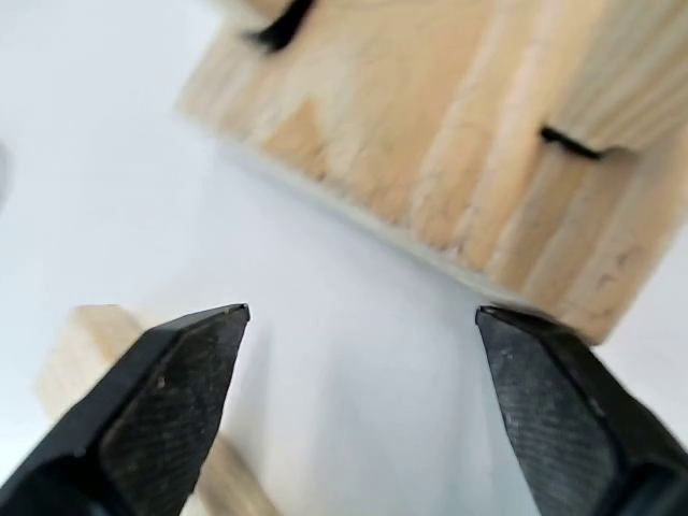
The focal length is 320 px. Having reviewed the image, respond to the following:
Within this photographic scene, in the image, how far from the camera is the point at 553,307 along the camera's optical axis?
0.073 meters

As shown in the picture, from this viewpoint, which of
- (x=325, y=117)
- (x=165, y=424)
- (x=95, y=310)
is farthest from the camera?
(x=95, y=310)

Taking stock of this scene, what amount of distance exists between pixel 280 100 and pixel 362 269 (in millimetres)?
59

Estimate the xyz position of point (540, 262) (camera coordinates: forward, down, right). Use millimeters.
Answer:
(73, -5, 41)

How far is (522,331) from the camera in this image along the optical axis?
0.073 m

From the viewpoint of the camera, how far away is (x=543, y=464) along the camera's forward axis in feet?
0.212

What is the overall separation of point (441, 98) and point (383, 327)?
0.066 metres

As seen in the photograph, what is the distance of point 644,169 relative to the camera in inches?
2.60

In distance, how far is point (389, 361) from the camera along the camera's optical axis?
0.104 meters

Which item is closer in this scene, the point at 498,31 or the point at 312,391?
the point at 498,31

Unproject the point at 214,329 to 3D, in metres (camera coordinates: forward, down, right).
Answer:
(0.079, 0.011, -0.034)

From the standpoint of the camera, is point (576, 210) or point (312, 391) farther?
point (312, 391)

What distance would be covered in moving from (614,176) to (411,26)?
0.063 meters

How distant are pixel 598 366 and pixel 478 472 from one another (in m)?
0.050

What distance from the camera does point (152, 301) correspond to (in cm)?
13.6

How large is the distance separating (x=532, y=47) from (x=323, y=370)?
0.104 meters

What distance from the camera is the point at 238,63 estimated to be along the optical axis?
0.112 meters

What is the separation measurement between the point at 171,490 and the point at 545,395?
75 millimetres

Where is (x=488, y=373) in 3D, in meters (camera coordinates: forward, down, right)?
(0.096, 0.026, 0.039)

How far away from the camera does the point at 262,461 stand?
0.352 ft

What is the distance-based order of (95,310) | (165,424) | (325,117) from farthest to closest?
1. (95,310)
2. (325,117)
3. (165,424)

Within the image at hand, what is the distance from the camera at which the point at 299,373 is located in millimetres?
111

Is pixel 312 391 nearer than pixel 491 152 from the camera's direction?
No
